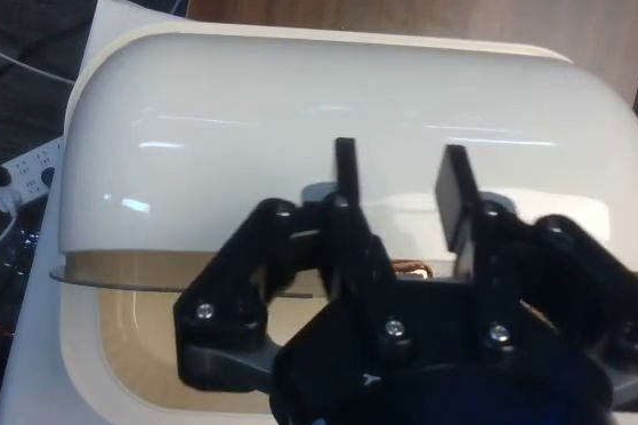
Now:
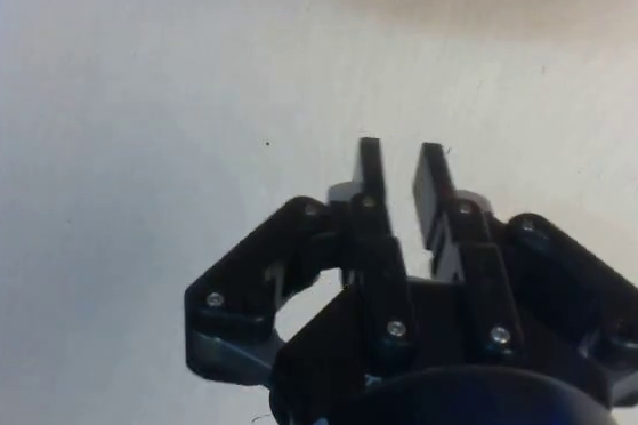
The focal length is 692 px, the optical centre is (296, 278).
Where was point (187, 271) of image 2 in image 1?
out of view
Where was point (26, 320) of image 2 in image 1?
out of view
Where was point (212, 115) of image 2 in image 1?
out of view
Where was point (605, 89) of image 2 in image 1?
out of view
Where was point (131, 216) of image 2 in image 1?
out of view
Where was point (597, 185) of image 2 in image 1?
out of view
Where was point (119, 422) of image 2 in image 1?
out of view
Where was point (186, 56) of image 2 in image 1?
out of view
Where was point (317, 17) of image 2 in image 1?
out of view
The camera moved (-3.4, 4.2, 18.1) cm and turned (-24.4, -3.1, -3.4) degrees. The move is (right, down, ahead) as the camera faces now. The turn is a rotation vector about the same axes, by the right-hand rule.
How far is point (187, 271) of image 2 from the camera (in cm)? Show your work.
Same point in image 1: out of view, so can't triangulate
Depth by eye ≈ 48.8 cm
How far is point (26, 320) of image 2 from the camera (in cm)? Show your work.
Same point in image 1: out of view, so can't triangulate
Depth by eye ≈ 50.8 cm
